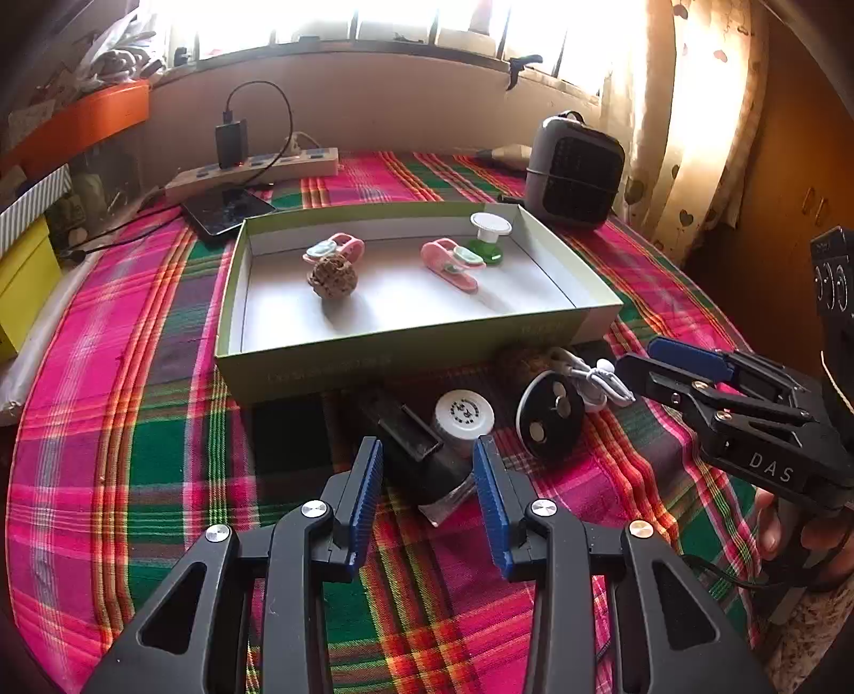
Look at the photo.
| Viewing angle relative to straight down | 44 deg |
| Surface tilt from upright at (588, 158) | 7 deg |
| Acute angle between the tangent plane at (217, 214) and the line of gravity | 89 deg |
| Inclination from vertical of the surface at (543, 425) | 65 deg |
